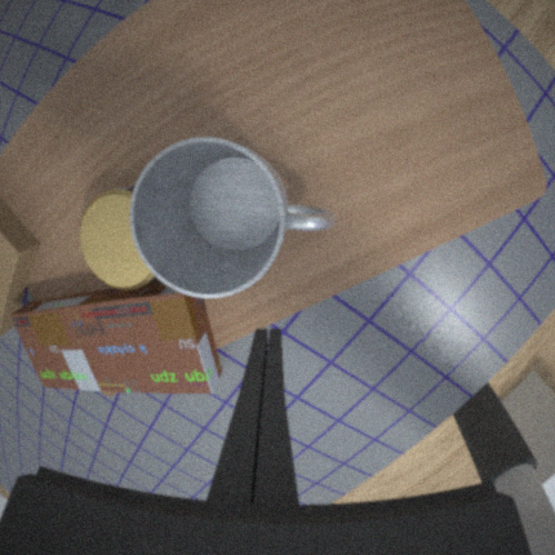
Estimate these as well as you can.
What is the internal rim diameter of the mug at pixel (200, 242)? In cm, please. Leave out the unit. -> 9
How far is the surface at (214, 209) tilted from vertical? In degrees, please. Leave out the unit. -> 90
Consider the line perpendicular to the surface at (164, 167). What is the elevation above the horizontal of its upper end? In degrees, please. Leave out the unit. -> 1
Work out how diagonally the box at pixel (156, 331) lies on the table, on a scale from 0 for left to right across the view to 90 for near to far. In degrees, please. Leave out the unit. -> 8
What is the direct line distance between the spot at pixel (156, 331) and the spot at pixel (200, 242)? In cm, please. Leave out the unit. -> 8
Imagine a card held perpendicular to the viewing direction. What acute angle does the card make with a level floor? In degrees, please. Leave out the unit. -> 20
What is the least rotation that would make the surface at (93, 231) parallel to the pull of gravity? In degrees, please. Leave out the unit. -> 90
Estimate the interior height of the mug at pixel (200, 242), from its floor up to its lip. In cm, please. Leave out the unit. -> 8
